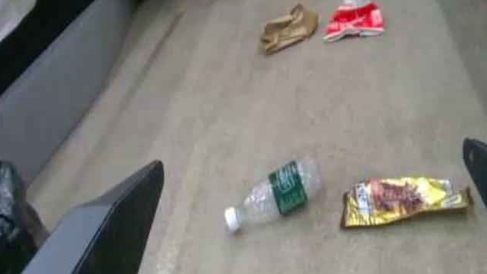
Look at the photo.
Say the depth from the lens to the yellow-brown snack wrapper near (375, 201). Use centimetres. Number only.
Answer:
63.6
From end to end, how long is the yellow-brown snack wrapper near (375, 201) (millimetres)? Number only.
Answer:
199
